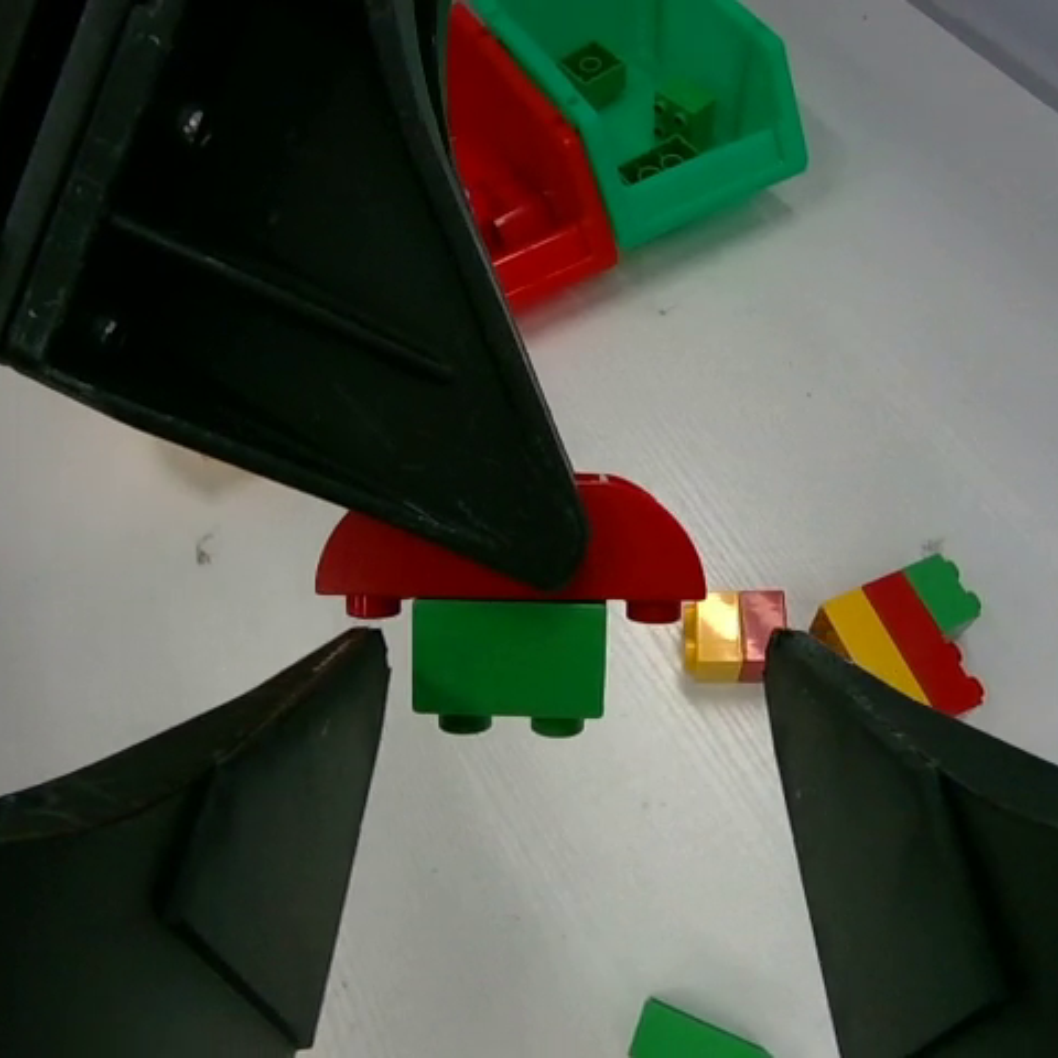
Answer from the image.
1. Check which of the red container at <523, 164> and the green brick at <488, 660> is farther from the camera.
The red container
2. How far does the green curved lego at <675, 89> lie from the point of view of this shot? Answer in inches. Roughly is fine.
About 20 in
